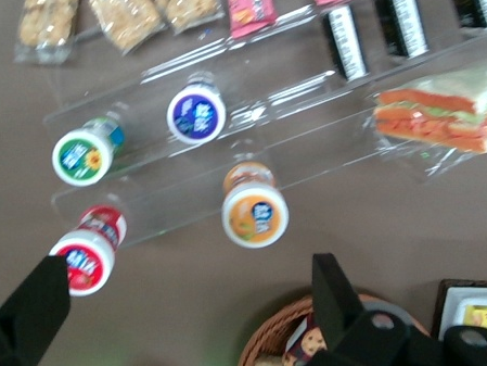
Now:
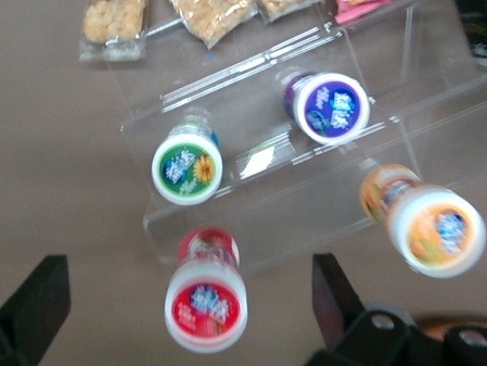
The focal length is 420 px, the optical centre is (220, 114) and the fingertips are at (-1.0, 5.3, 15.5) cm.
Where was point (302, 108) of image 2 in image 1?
[171, 115]
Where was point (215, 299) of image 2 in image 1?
[85, 260]
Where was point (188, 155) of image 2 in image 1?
[81, 148]
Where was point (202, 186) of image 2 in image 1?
[92, 172]
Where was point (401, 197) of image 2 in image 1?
[233, 189]
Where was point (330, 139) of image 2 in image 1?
[194, 140]
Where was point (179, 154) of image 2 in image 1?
[74, 147]
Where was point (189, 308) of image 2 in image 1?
[66, 266]
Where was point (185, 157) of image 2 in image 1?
[79, 149]
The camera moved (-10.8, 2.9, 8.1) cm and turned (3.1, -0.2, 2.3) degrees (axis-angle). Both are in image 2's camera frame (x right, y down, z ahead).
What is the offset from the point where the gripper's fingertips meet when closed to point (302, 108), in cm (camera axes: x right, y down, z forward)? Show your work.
Same point in image 1: (171, 115)
Lens distortion: small
With the camera's turn undone = (171, 115) rotated by (-3.1, 0.2, -2.3) degrees = (173, 140)
Disparity in x = 173 − 302 = -129 px
Pixels from centre = 173 − 220 = -47 px
Depth = (focal length × move right − pixels from centre × move ahead) ÷ disparity = (420 × (-10.8) − (-47) × 8.1) ÷ (-129) = (-4536 − (-380.7)) ÷ (-129) = -4155.3 ÷ (-129) = 32.2 cm
Right of the camera = (x − centre x) × depth ÷ focal length = (302 − 220) × 32.2 ÷ 420 = 6.3 cm
Down from the camera = (y − centre y) × depth ÷ focal length = (108 − 114) × 32.2 ÷ 420 = -0.5 cm
Offset = (right, down, depth) − fingertips = (6.3, -0.5, 32.2) − (-1.0, 5.3, 15.5) = (7.3, -5.8, 16.7) cm
Between the fingers? no
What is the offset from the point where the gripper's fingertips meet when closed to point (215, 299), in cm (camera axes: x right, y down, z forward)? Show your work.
Same point in image 1: (85, 260)
Lens distortion: small
With the camera's turn undone = (85, 260) rotated by (-3.1, 0.2, -2.3) degrees = (90, 291)
Disparity in x = 90 − 215 = -125 px
Pixels from centre = 90 − 220 = -130 px
Depth = (focal length × move right − pixels from centre × move ahead) ÷ disparity = (420 × (-10.8) − (-130) × 8.1) ÷ (-125) = (-4536 − (-1053)) ÷ (-125) = -3483 ÷ (-125) = 27.9 cm
Right of the camera = (x − centre x) × depth ÷ focal length = (215 − 220) × 27.9 ÷ 420 = -0.3 cm
Down from the camera = (y − centre y) × depth ÷ focal length = (299 − 114) × 27.9 ÷ 420 = 12.3 cm
Offset = (right, down, depth) − fingertips = (-0.3, 12.3, 27.9) − (-1.0, 5.3, 15.5) = (0.7, 7.0, 12.4) cm
Between the fingers? no
